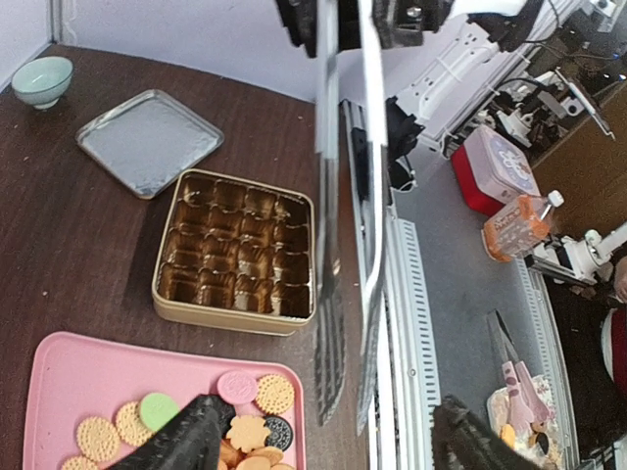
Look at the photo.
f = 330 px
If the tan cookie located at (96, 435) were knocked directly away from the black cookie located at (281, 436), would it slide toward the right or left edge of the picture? left
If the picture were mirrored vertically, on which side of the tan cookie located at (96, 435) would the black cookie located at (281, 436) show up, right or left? right
